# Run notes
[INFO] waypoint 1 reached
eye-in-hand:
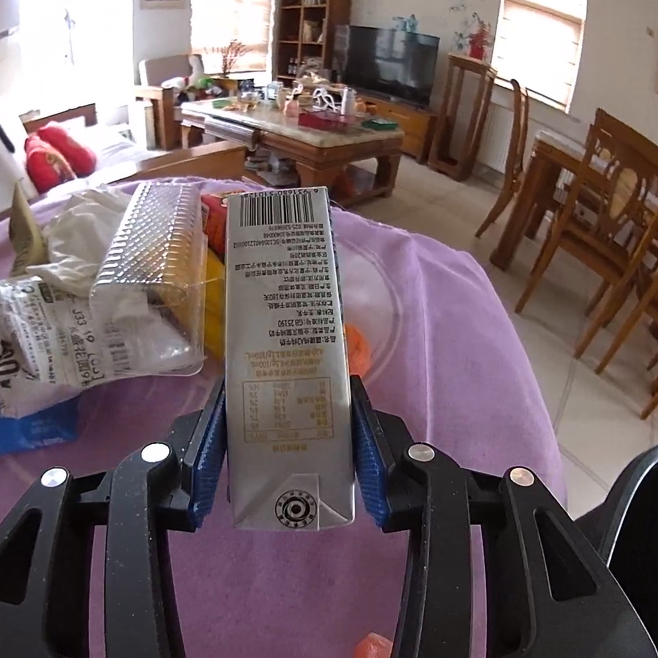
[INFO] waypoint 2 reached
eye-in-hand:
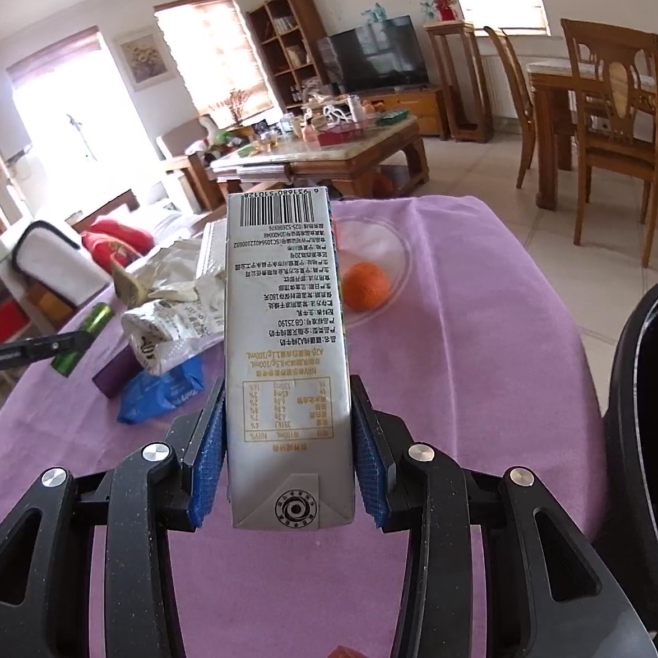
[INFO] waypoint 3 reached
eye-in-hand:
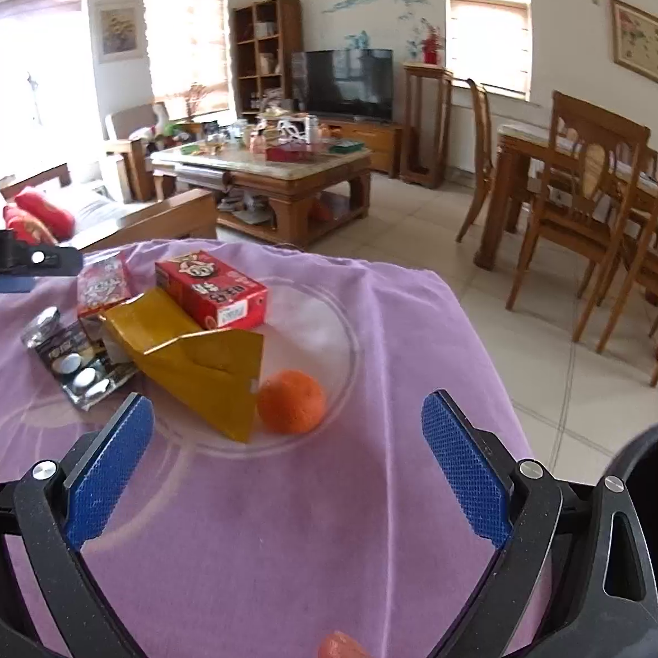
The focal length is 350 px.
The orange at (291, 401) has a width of 3.8 centimetres.
